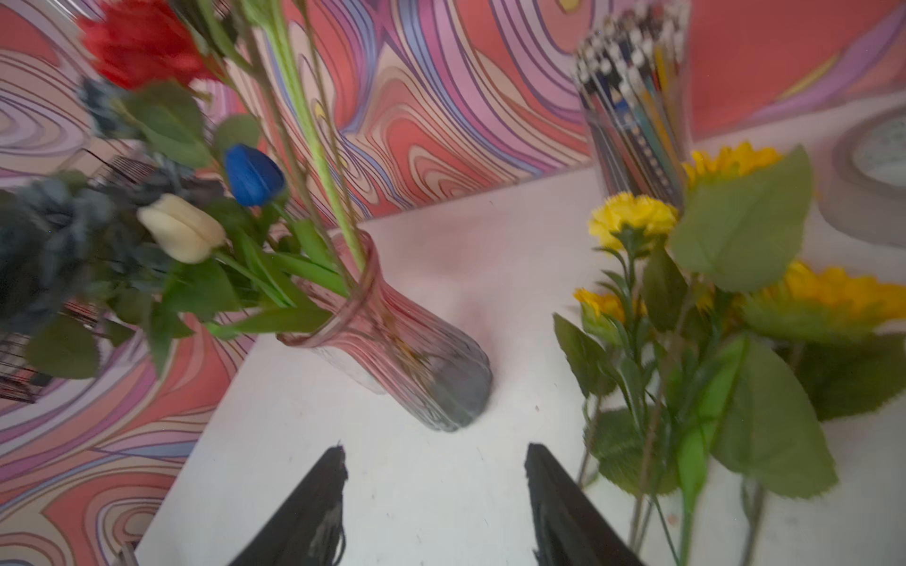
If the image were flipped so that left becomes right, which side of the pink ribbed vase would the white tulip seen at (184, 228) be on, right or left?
right
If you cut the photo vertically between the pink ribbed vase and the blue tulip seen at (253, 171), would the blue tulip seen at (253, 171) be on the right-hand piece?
no
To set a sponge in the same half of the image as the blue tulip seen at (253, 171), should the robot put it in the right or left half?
left
